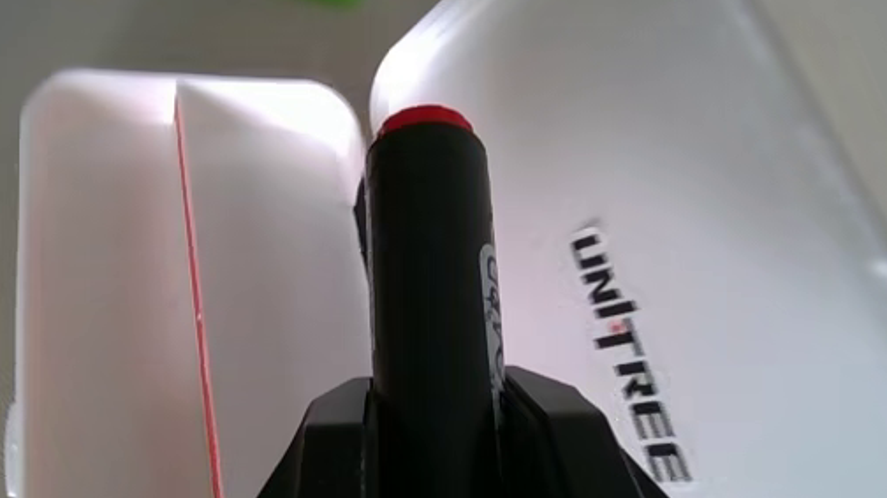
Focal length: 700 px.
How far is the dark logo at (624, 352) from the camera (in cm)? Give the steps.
Physical span ≈ 5.5 cm
Endpoints: (585, 229), (666, 480)
Span in pixels = √((666 - 585)² + (480 - 229)²) = 264 px
Depth = focal length · physical span / span in pixels = 700 · 5.5 / 264 = 14.6 cm
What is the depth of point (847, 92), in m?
0.11
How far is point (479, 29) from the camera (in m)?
0.17
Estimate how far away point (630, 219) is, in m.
0.14
